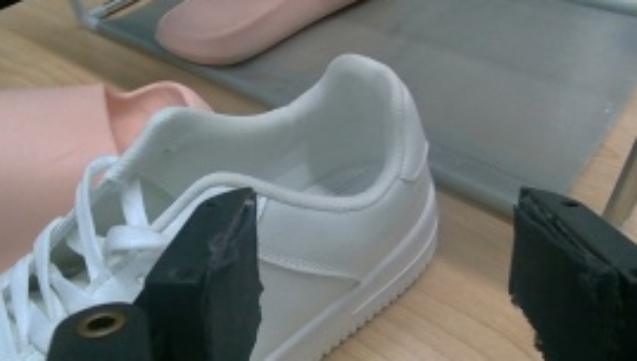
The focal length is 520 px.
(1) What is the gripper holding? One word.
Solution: Nothing
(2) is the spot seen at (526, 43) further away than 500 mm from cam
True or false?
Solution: False
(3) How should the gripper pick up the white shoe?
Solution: Pinch the shoe's side wall gently, keeping the fingers clear of the laces.
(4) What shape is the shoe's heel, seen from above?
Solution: The heel is rounded, curving like a U.
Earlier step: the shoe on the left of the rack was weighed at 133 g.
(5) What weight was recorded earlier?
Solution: The recorded weight was 133 g.
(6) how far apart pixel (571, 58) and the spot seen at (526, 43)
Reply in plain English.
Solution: I get 36 mm.
